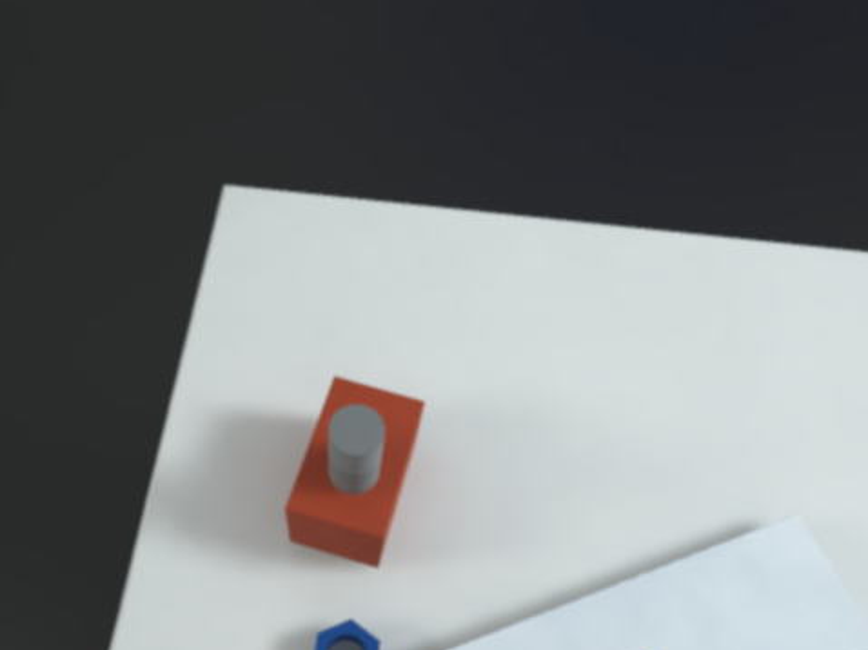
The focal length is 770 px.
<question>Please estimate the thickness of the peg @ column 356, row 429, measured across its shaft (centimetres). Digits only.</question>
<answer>2.0</answer>
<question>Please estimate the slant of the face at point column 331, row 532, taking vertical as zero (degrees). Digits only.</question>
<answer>0</answer>
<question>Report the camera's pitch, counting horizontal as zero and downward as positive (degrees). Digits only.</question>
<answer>56</answer>
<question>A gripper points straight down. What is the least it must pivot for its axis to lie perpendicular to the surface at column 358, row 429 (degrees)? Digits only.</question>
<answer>0</answer>
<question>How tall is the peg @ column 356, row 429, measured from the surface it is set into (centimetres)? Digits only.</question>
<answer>3.9</answer>
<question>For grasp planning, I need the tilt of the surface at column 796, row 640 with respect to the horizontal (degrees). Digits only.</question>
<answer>0</answer>
